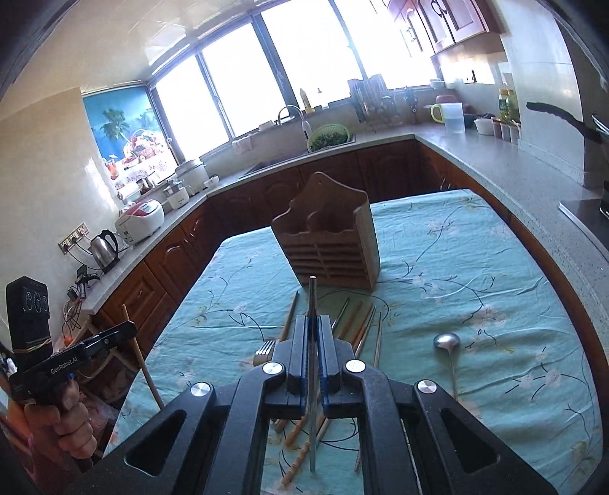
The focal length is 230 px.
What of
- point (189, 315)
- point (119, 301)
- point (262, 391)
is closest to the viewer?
point (262, 391)

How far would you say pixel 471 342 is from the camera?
22.1cm

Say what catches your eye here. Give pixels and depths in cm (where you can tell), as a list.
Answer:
- rice cooker (141, 225): 108.8 cm
- fork (265, 348): 32.4 cm
- metal spoon (447, 343): 23.0 cm
- metal chopstick (312, 301)
- holder (331, 248): 33.5 cm

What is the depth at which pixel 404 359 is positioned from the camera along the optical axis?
247 mm

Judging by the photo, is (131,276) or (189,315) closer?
(189,315)

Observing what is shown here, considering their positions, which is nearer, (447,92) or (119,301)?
(119,301)

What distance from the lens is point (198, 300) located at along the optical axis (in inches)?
19.83

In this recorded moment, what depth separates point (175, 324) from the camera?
45.2 centimetres

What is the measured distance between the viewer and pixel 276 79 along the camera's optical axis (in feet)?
5.23

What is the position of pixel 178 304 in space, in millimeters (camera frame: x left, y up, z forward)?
(753, -253, 1186)

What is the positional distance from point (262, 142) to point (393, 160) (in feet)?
3.91

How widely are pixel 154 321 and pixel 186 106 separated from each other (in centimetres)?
206.4

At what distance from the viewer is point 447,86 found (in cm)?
119.5

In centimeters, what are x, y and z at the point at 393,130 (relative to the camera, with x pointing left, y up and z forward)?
(-52.5, 81.8, 123.5)

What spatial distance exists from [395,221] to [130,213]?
54.17 inches

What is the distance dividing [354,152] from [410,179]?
357 millimetres

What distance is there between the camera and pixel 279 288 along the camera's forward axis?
441 millimetres

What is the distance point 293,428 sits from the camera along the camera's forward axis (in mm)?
219
